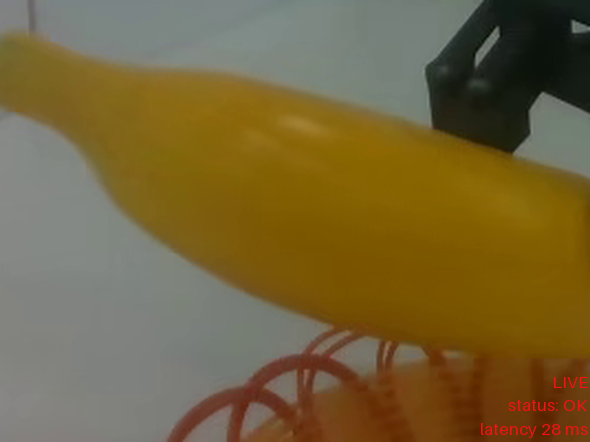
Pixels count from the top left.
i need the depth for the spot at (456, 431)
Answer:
Approximately 35.5 cm.
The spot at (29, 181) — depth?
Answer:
The camera is 58.1 cm from the spot at (29, 181).
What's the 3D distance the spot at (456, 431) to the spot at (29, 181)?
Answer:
Estimated: 28.4 cm.
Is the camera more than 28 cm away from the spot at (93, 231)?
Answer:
Yes
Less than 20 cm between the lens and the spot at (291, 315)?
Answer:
No
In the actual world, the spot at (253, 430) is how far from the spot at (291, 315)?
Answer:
Roughly 14.3 cm in a straight line.
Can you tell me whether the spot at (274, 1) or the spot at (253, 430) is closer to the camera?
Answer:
the spot at (253, 430)
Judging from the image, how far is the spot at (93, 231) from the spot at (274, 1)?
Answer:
They're about 34.9 cm apart.
